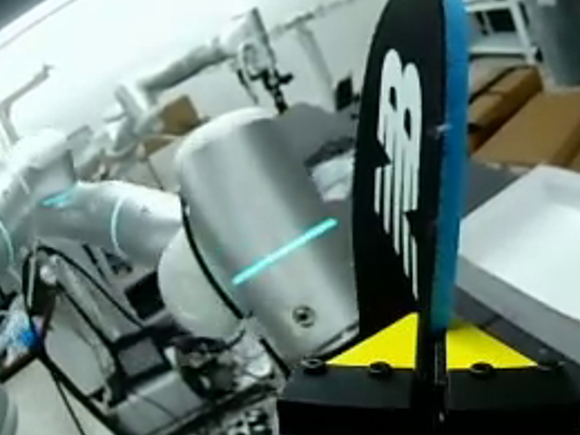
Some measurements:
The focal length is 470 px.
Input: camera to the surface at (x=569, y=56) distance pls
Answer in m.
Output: around 2.9 meters
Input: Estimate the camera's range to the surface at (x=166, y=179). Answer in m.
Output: around 4.9 meters
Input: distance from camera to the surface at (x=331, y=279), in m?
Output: around 0.3 meters
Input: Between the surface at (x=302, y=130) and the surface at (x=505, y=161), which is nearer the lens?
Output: the surface at (x=505, y=161)
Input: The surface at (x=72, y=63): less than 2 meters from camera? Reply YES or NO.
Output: NO
